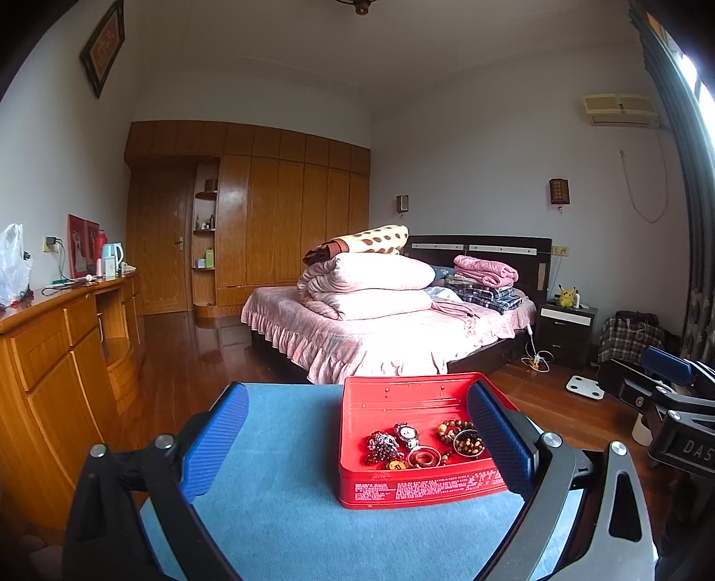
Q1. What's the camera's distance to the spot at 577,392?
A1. 1.288 metres

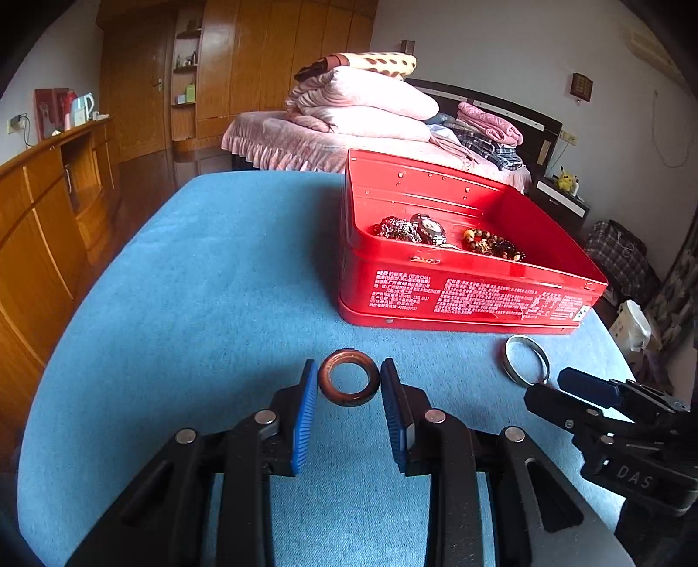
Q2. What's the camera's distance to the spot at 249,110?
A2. 2.469 metres

